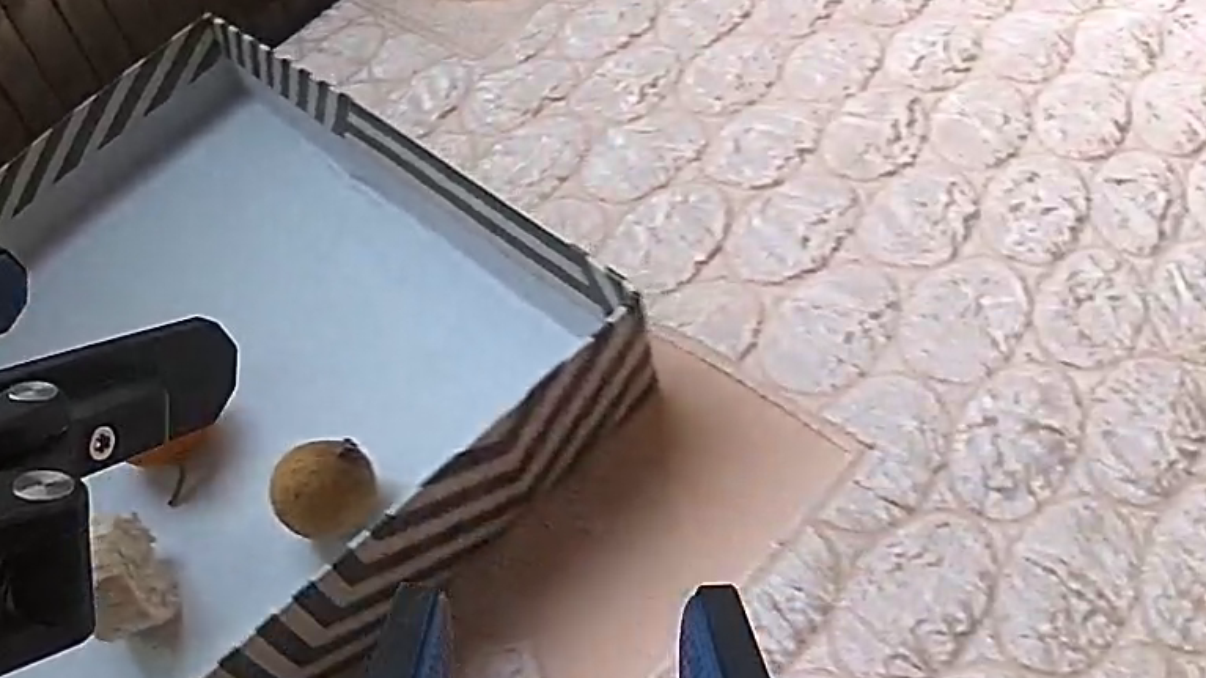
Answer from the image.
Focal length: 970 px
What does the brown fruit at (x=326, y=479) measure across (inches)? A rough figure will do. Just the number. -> 1
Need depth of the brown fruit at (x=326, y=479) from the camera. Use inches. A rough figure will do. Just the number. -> 9
